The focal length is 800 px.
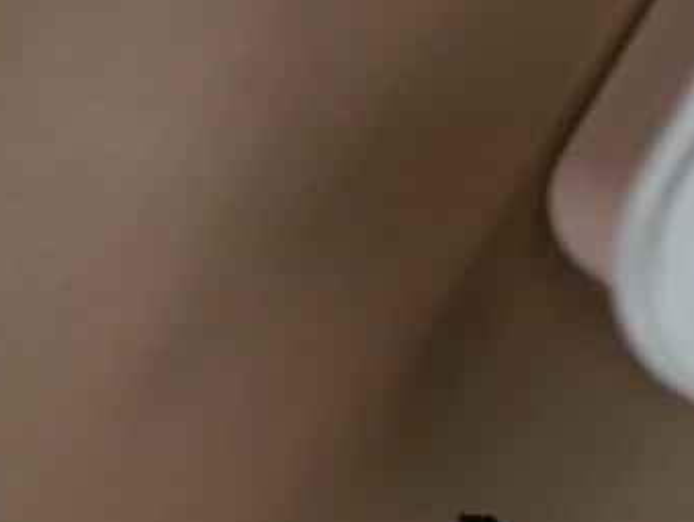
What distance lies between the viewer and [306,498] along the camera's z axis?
39.5cm

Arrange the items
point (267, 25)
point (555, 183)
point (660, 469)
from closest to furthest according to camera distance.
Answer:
point (267, 25)
point (555, 183)
point (660, 469)

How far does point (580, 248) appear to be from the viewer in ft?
1.166

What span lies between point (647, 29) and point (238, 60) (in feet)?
0.589

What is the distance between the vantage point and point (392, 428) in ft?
1.290

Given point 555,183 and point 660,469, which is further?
point 660,469

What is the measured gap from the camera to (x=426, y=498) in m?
0.405

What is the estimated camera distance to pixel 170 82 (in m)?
0.342

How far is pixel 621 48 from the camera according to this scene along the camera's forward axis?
0.367 meters

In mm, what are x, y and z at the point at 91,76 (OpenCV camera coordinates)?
(-112, -81, 337)

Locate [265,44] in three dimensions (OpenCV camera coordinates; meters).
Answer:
(-0.036, -0.095, 0.344)

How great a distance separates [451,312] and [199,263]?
0.397 ft

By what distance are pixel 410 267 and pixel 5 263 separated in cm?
18.7

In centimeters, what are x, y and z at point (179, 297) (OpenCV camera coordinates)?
(-7.8, 1.7, 36.4)

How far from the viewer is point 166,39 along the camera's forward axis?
338mm

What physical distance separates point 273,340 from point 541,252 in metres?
0.133

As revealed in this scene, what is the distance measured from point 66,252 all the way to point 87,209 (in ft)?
0.073

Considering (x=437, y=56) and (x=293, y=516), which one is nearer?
(x=437, y=56)

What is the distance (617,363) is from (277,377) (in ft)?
0.547

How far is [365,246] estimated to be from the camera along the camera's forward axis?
37.0 centimetres

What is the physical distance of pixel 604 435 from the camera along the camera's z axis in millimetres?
411

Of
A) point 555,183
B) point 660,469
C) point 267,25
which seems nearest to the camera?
point 267,25

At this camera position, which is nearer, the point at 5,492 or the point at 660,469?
the point at 5,492
